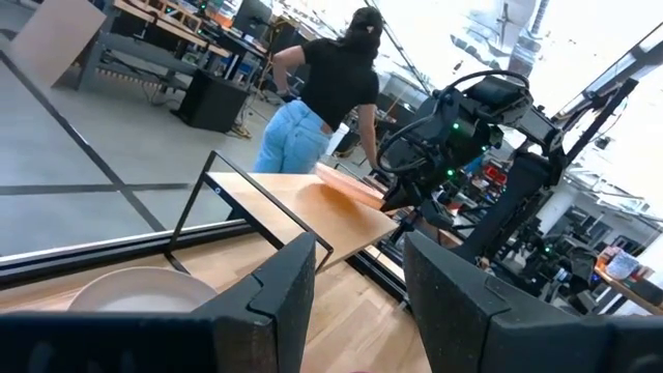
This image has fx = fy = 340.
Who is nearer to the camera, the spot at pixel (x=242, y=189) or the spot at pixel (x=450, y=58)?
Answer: spot at pixel (x=242, y=189)
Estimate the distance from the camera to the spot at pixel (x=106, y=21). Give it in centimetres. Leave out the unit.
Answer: 282
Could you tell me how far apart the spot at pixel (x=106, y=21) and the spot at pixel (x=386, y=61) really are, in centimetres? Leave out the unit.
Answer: 329
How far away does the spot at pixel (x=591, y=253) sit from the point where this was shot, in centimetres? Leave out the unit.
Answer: 261
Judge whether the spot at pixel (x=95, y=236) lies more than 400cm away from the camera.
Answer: no
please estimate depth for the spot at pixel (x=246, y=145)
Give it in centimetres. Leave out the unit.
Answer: 422
